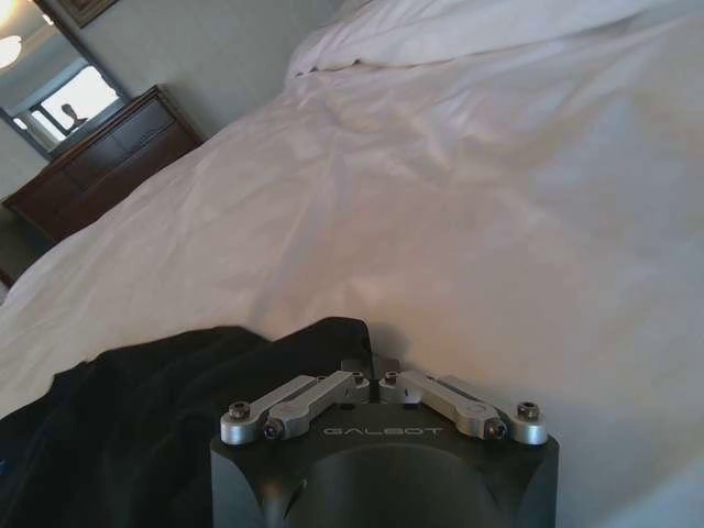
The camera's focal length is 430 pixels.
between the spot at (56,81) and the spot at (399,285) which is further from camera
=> the spot at (56,81)
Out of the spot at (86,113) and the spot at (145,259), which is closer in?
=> the spot at (145,259)
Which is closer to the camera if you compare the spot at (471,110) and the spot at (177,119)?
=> the spot at (471,110)
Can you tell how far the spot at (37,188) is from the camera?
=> 2.54 m
